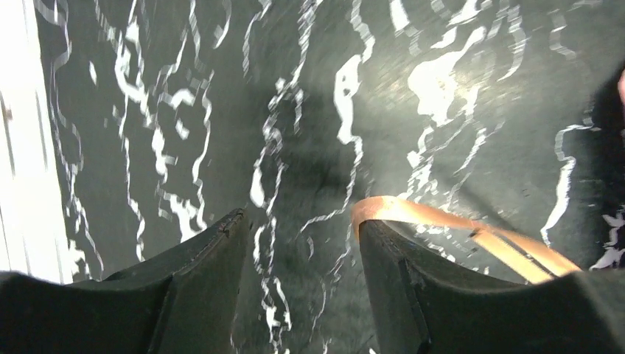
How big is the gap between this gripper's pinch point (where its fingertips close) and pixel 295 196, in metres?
0.070

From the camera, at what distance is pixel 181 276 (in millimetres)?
74

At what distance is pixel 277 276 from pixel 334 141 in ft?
0.350

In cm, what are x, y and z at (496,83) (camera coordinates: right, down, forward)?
(11.5, -5.8, 19.1)

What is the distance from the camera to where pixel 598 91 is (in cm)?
18.8

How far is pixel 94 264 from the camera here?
0.245m

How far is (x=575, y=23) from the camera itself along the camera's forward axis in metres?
0.181

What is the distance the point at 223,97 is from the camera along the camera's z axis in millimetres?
207

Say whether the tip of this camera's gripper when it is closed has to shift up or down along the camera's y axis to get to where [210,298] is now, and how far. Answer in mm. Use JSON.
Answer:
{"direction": "down", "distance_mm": 17}

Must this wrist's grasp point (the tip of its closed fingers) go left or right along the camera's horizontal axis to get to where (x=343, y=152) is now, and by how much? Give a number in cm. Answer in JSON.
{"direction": "right", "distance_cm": 2.7}

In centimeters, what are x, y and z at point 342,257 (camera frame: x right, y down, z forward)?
(2.5, 5.4, 22.6)

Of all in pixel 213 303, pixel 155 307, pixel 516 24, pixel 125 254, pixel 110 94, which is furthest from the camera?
pixel 125 254

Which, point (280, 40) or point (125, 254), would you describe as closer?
point (280, 40)

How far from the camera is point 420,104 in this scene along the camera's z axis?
0.198 m

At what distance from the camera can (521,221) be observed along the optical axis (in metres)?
0.209

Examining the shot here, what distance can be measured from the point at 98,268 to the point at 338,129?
0.697 feet

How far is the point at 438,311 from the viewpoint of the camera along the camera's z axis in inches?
2.39

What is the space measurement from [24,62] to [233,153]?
0.533 feet

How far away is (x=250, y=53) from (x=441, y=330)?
18.6 cm

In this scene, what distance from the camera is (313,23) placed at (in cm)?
19.3

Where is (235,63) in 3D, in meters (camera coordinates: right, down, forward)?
(-0.045, -0.074, 0.202)

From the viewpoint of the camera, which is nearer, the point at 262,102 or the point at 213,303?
the point at 213,303

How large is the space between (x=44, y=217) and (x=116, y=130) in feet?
0.335

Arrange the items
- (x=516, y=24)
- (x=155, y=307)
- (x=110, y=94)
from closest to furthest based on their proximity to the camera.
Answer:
(x=155, y=307)
(x=516, y=24)
(x=110, y=94)

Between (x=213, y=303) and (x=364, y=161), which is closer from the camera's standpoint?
(x=213, y=303)

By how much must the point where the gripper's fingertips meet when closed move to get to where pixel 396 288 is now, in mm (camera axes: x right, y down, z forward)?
(27, 12, -61)

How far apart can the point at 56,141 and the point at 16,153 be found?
0.056 m
